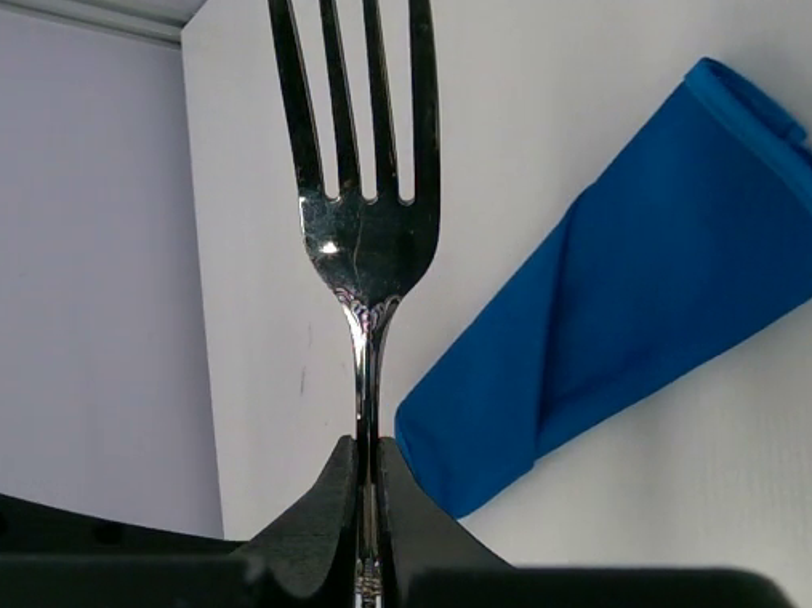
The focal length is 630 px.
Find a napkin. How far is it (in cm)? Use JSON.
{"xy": [716, 224], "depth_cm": 24.1}
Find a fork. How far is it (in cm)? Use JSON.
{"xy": [370, 245], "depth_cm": 13.9}
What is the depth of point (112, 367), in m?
0.669
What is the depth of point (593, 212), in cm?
28.0
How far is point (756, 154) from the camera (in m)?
0.223
